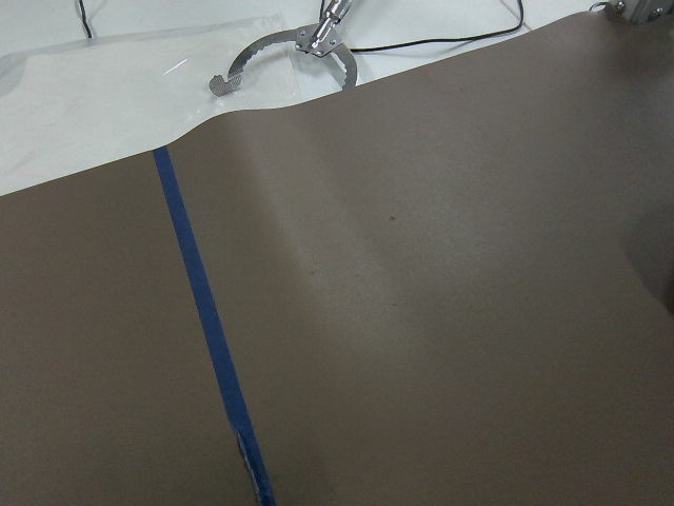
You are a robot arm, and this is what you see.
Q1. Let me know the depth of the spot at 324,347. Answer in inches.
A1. 10.3 in.

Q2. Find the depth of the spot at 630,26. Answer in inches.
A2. 15.1 in.

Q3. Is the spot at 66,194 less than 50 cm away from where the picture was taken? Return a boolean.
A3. True

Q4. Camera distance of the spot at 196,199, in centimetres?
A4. 31.2 cm.

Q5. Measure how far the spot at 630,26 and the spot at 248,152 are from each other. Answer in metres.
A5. 0.315 m.

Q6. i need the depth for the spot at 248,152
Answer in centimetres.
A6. 32.9 cm.

